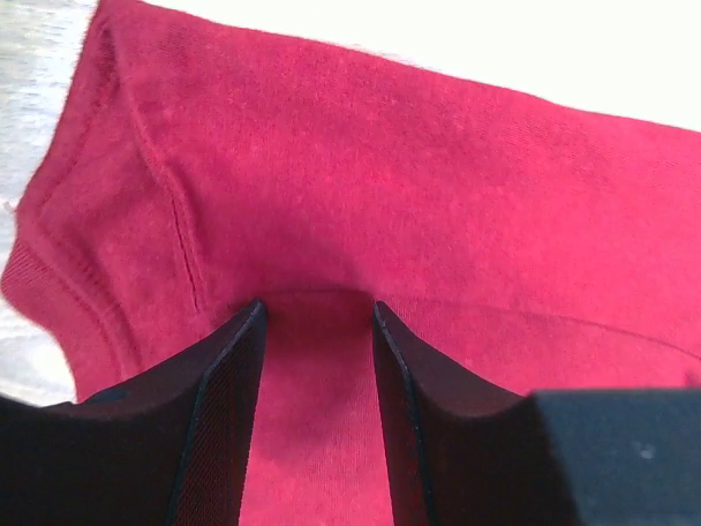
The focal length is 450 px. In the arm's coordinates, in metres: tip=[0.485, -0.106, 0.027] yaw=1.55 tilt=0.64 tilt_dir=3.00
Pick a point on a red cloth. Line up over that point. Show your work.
Red cloth: at (225, 167)
Spot straight below the gripper: (315, 310)
Gap right in the picture ~ -0.026 m
Gap up in the picture ~ 0.047 m
Picture right, in the arm's axes = (cos(yaw), sin(yaw)) = (cos(1.55), sin(1.55)) = (0.021, 1.000)
Picture up, in the arm's axes = (-sin(yaw), cos(yaw)) = (-1.000, 0.021)
Move = gap right * picture right + gap up * picture up = -0.026 * (0.021, 1.000) + 0.047 * (-1.000, 0.021) = (-0.048, -0.025) m
Target = tip + move = (0.485, -0.106) + (-0.048, -0.025) = (0.437, -0.131) m
Distance to move = sqrt((-0.048)**2 + (-0.025)**2) = 0.054 m
Lined up before the move (within 0.02 m)? 0.054 >= 0.02, so no
